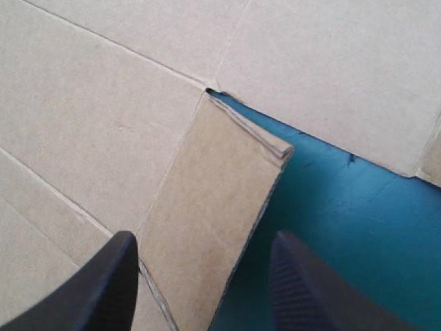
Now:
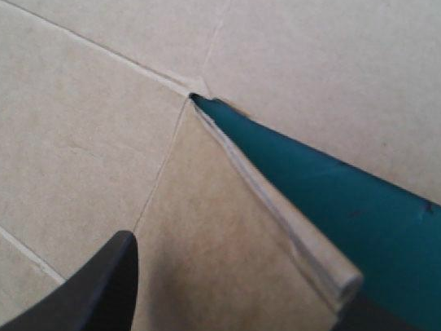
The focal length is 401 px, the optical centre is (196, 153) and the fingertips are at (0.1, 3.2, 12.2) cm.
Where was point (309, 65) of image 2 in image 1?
[283, 71]
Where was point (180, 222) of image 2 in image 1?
[194, 166]
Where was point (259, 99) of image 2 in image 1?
[251, 91]
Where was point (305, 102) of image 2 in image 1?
[279, 94]
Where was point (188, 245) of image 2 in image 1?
[199, 176]
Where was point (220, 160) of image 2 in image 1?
[224, 120]
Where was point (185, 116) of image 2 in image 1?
[201, 103]
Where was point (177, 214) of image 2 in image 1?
[192, 161]
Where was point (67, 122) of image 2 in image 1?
[117, 109]
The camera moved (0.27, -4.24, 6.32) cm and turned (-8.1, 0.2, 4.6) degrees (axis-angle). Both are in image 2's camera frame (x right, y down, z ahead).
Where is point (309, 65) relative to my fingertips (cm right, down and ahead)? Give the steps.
In image 1: (283, 71)
Lens distortion: small
Corrected for the turn = (283, 71) rotated by (8.1, -0.2, -4.6) degrees = (276, 3)
Parallax in y = 3 - 65 = -62 px
Pixels from centre = 3 - 153 = -150 px
Depth = (focal length * move down - pixels from centre * move ahead) / parallax = (401 * (-4.24) - (-150) * 6.32) / (-62) = (-1700.24 - (-948)) / (-62) = -752.24 / (-62) = 12.1 cm
Right of the camera = (x - centre x) * depth / focal length = (309 - 196) * 12.1 / 401 = 3.4 cm
Down from the camera = (y - centre y) * depth / focal length = (65 - 153) * 12.1 / 401 = -2.7 cm
Offset = (right, down, depth) - fingertips = (3.4, -2.7, 12.1) - (0.1, 3.2, 12.2) = (3.3, -5.9, -0.1) cm
Between the fingers? no
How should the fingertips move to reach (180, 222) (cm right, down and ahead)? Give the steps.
In image 1: (194, 166)
Lens distortion: small
Corrected for the turn = (194, 166) rotated by (8.1, -0.2, -4.6) degrees = (191, 109)
Parallax in y = 109 - 222 = -113 px
Pixels from centre = 109 - 153 = -44 px
Depth = (focal length * move down - pixels from centre * move ahead) / parallax = (401 * (-4.24) - (-44) * 6.32) / (-113) = (-1700.24 - (-278.08)) / (-113) = -1422.16 / (-113) = 12.6 cm
Right of the camera = (x - centre x) * depth / focal length = (180 - 196) * 12.6 / 401 = -0.5 cm
Down from the camera = (y - centre y) * depth / focal length = (222 - 153) * 12.6 / 401 = 2.2 cm
Offset = (right, down, depth) - fingertips = (-0.5, 2.2, 12.6) - (0.1, 3.2, 12.2) = (-0.6, -1.0, 0.4) cm
Between the fingers? maybe
